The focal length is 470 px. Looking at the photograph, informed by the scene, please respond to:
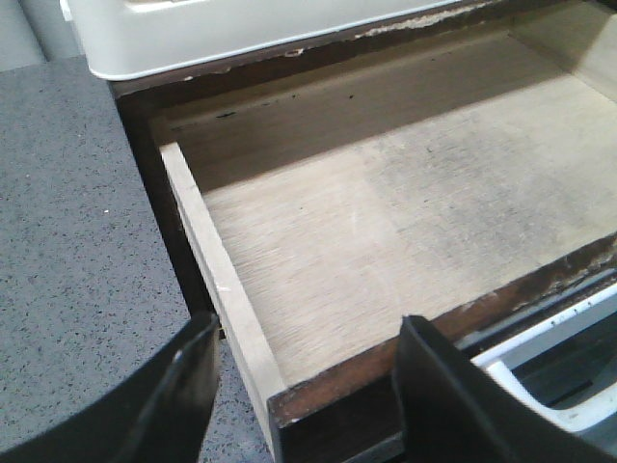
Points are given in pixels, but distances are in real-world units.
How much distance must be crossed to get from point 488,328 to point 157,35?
6.77 inches

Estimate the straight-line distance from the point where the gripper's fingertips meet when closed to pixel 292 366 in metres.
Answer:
0.108

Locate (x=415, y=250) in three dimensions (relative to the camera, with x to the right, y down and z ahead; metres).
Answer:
(0.057, 0.021, 0.257)

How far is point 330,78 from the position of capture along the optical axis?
354mm

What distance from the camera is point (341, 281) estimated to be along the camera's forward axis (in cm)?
24.5

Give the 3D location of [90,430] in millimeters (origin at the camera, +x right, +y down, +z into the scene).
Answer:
(-30, 30, 66)

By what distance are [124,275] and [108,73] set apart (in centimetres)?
22.7

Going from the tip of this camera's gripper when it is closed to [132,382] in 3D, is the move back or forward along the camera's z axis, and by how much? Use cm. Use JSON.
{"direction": "back", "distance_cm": 3.6}

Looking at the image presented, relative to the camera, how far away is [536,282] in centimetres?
15.9

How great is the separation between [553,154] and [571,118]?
0.046 meters

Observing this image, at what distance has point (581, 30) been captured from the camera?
36.1 centimetres

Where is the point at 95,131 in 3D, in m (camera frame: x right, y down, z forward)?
(-0.237, -0.089, 0.531)

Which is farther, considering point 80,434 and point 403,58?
point 403,58

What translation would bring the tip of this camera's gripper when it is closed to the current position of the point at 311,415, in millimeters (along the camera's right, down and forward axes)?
(1, 24, 17)

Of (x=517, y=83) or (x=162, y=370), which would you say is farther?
(x=517, y=83)

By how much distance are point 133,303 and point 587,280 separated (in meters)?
0.318

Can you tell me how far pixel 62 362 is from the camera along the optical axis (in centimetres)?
34.2

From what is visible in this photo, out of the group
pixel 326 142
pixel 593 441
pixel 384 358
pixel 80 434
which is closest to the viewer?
pixel 80 434

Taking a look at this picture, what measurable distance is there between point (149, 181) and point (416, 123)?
0.606 feet

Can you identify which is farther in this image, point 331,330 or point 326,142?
point 326,142

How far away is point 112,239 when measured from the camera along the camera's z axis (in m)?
0.421

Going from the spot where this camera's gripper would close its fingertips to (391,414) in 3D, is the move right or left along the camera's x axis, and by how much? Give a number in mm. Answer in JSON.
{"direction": "right", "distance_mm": 29}

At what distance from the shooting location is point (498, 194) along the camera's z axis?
0.285 m

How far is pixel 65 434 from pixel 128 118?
0.548ft

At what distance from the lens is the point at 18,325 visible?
36.3cm

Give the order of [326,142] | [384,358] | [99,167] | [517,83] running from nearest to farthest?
[384,358] < [326,142] < [517,83] < [99,167]

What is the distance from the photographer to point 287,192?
0.934 feet
